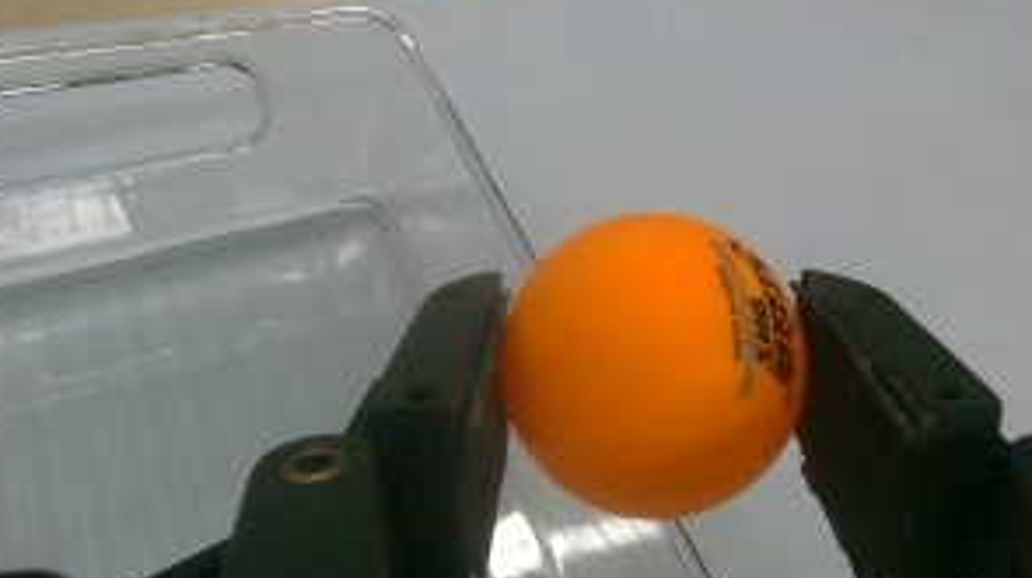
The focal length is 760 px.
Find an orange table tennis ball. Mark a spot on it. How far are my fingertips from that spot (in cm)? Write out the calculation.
Where the fingertips would meet: at (642, 338), depth ≈ 11.4 cm
Orange table tennis ball: at (652, 348), depth ≈ 7.4 cm
Ahead = object depth − fingertip depth = 7.4 − 11.4 = -4.0 cm
Right of the fingertips ≈ -0.2 cm
Down from the fingertips ≈ -0.2 cm
Total distance = √(ahead² + right² + down²) = √((-4.0)² + (-0.2)² + (-0.2)²) = 4.0 cm
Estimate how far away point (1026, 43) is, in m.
0.41
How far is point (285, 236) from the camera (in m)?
0.25
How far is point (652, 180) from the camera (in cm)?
29.6
